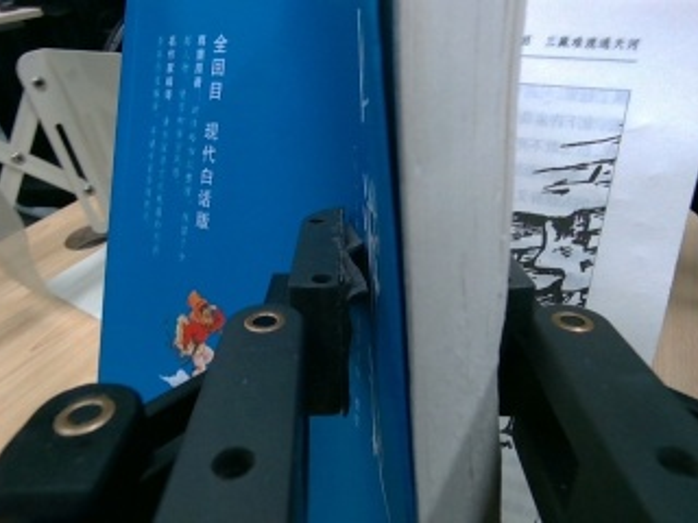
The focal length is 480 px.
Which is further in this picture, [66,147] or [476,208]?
[66,147]

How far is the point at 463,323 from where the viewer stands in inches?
2.74

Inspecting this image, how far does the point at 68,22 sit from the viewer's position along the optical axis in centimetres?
176.0

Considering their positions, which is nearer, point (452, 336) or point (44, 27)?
point (452, 336)

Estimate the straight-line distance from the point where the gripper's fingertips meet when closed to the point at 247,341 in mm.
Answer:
49

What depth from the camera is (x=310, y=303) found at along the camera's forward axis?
3.15 inches

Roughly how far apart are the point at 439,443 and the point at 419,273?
2.9 cm

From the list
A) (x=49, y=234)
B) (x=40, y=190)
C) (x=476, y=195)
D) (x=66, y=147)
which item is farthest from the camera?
(x=40, y=190)

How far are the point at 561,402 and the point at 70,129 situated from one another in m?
0.437

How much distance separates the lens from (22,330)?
0.363 meters

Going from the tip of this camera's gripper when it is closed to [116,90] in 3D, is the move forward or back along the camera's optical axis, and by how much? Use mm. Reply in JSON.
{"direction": "forward", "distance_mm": 282}

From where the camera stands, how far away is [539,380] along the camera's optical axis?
0.071 meters

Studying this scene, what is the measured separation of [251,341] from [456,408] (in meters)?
0.034

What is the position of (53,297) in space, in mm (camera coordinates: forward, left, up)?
(394, 244, -30)

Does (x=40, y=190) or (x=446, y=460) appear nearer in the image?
(x=446, y=460)

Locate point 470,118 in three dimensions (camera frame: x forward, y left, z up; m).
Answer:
(0.063, -0.016, 0.019)

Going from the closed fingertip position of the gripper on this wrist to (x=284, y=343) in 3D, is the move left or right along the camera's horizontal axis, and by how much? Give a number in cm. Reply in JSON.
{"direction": "left", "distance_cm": 2.2}

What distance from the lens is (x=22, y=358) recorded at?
13.29 inches

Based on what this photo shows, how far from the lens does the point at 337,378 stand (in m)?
0.082

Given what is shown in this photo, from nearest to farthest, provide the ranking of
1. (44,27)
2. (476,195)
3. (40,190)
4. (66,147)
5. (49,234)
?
(476,195) → (66,147) → (49,234) → (40,190) → (44,27)

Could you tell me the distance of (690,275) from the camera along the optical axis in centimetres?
34.7

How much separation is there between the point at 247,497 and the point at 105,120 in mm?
430

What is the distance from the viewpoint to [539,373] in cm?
7.1

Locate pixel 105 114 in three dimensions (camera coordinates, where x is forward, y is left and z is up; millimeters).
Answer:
(400, 204, 124)

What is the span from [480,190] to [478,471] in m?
0.047

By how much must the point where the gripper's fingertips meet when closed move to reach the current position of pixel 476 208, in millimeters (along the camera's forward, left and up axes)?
(-46, -6, 9)
